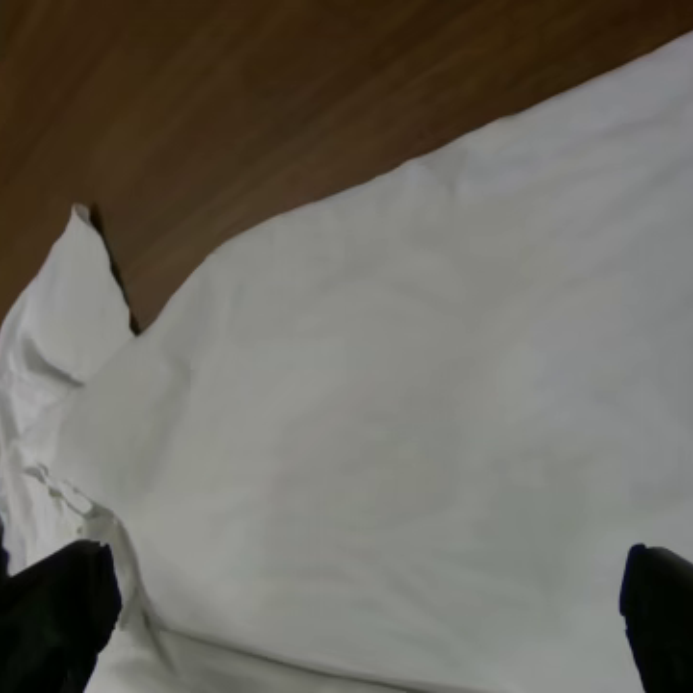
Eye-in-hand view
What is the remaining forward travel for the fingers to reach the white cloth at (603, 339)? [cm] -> 14.2 centimetres.
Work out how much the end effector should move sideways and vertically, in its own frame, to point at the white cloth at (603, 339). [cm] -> 8.6 centimetres right and 2.4 centimetres down.
